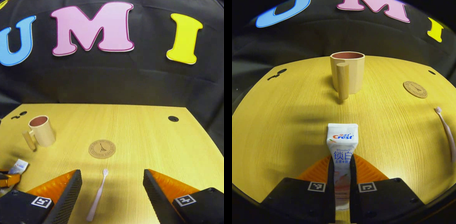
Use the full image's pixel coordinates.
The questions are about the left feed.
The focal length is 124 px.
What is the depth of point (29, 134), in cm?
34.0
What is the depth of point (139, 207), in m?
0.206
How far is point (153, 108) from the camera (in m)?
0.629
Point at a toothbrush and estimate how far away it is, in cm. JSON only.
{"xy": [97, 195], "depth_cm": 24.4}
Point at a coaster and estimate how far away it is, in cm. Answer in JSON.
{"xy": [102, 148], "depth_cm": 39.7}
